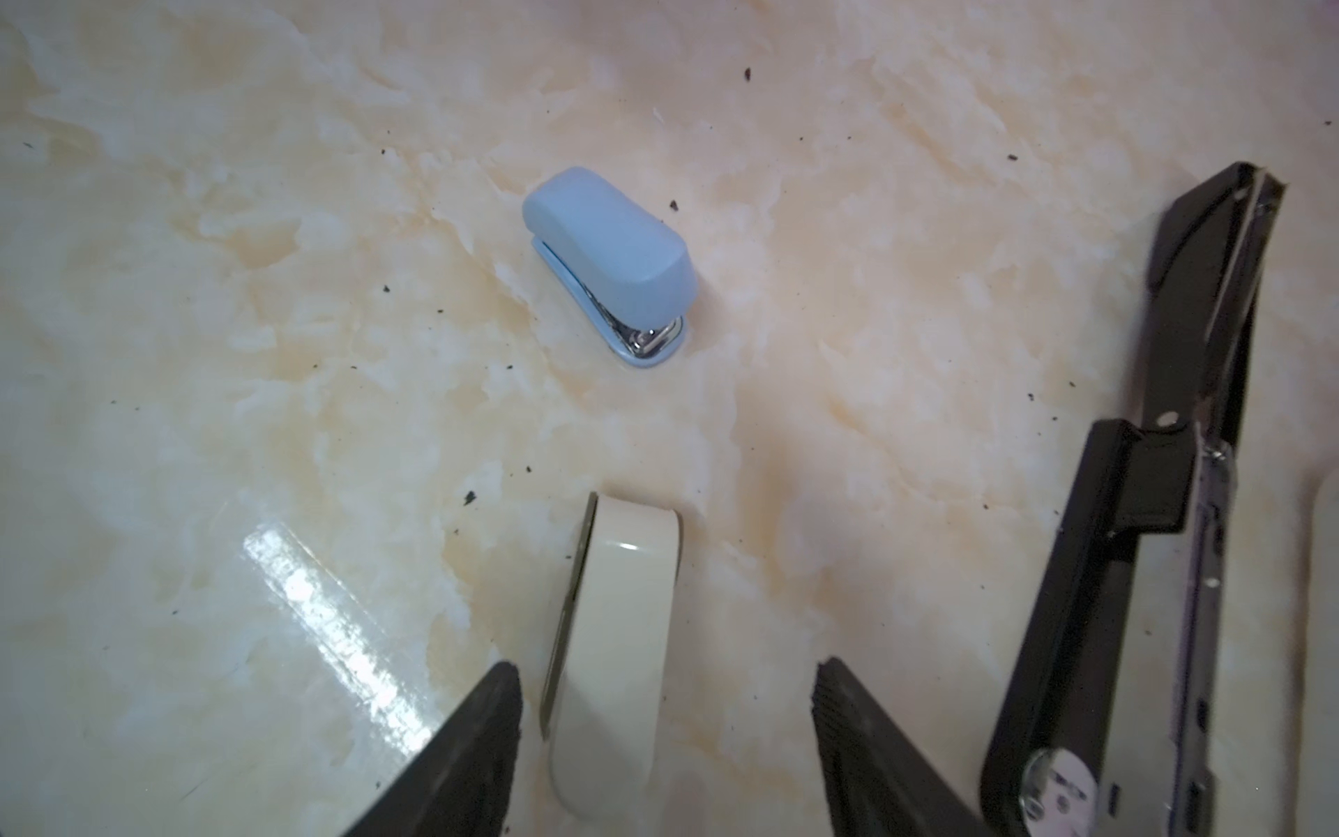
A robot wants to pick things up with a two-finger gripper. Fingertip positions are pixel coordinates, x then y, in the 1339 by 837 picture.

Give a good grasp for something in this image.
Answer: [[536, 361], [661, 202]]

